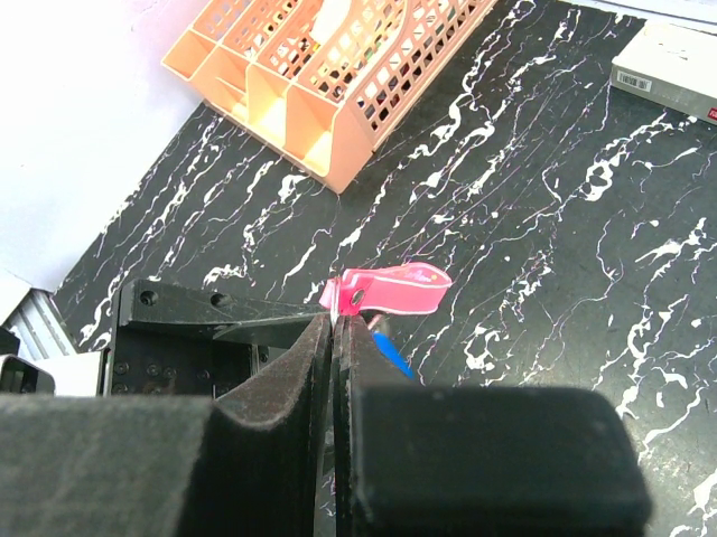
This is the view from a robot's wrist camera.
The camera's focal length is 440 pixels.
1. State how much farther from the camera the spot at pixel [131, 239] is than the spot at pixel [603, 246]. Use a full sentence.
The spot at pixel [131, 239] is more remote from the camera than the spot at pixel [603, 246] by 258 mm.
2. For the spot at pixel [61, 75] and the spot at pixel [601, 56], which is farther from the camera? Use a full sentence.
As for the spot at pixel [61, 75] and the spot at pixel [601, 56], the farther away is the spot at pixel [61, 75].
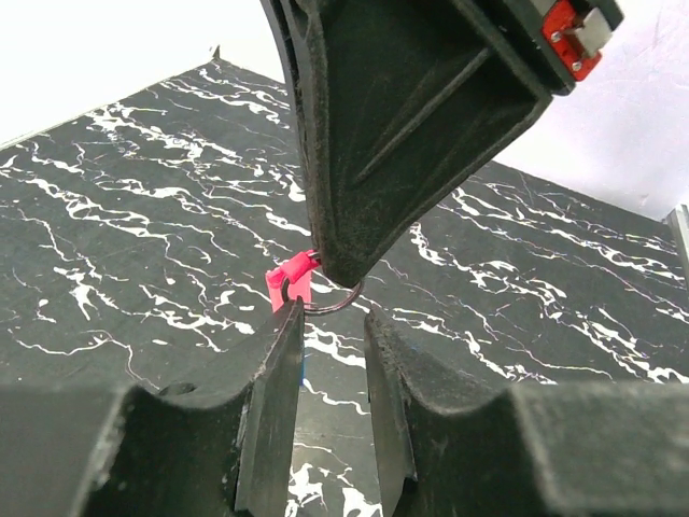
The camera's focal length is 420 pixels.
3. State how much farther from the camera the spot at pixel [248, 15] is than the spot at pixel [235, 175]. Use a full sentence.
The spot at pixel [248, 15] is more remote from the camera than the spot at pixel [235, 175] by 217 mm.
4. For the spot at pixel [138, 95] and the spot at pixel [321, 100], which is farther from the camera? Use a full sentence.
As for the spot at pixel [138, 95] and the spot at pixel [321, 100], the farther away is the spot at pixel [138, 95].
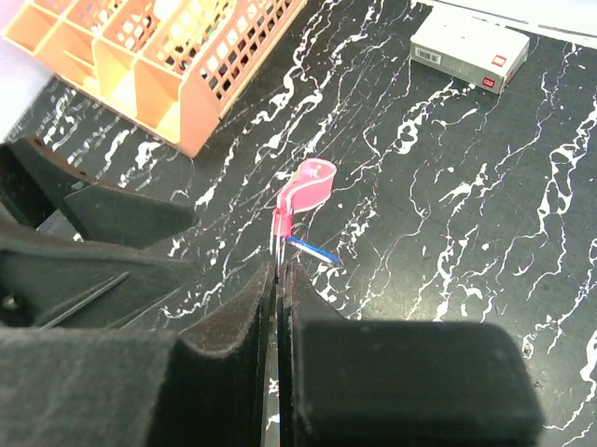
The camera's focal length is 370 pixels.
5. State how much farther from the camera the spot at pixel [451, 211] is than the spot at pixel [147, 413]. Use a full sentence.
The spot at pixel [451, 211] is more remote from the camera than the spot at pixel [147, 413] by 355 mm.
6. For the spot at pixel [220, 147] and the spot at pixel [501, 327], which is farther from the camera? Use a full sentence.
As for the spot at pixel [220, 147] and the spot at pixel [501, 327], the farther away is the spot at pixel [220, 147].
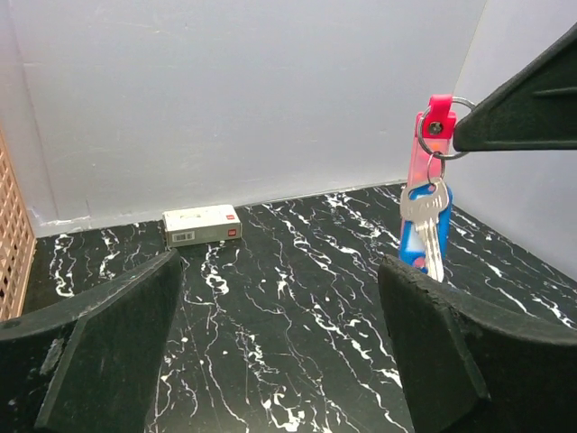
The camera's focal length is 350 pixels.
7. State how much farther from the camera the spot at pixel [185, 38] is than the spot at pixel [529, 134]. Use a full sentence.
The spot at pixel [185, 38] is more remote from the camera than the spot at pixel [529, 134] by 356 mm.
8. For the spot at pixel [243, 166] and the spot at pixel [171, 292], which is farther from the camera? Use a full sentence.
As for the spot at pixel [243, 166] and the spot at pixel [171, 292], the farther away is the spot at pixel [243, 166].
